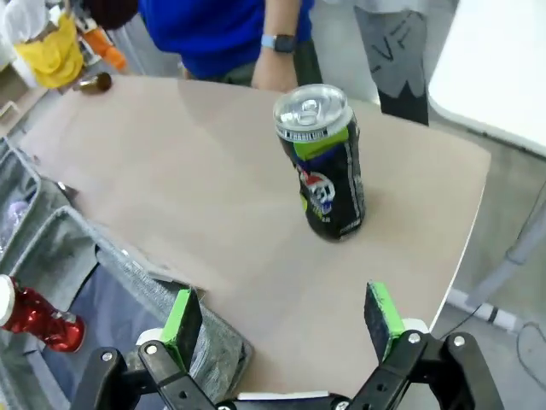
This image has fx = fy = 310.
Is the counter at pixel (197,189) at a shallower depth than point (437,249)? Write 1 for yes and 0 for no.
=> 0
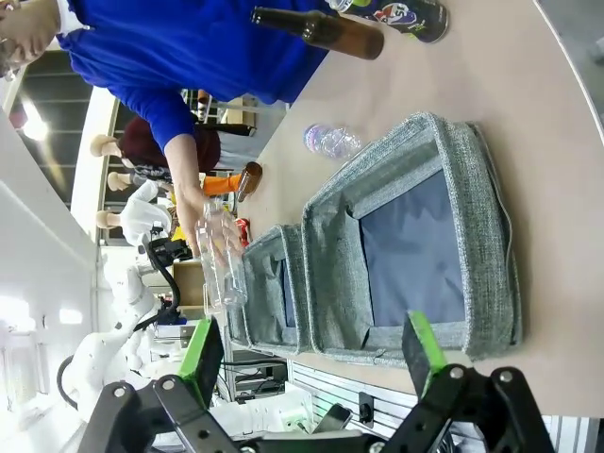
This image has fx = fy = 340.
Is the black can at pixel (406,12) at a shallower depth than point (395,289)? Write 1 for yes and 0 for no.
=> 1
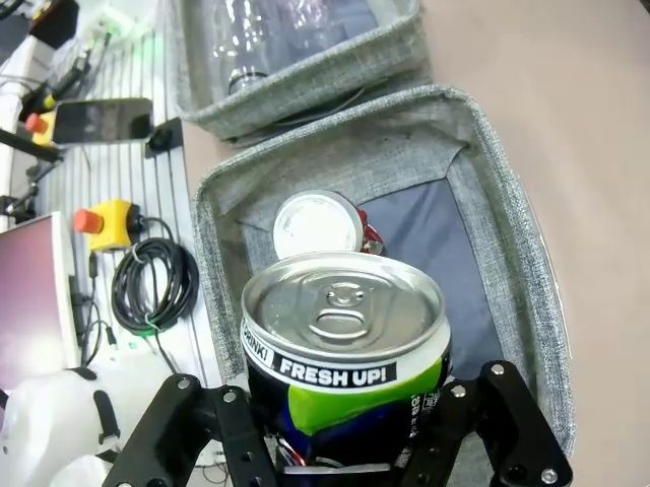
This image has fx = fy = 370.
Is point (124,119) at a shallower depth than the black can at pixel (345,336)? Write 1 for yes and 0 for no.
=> 0
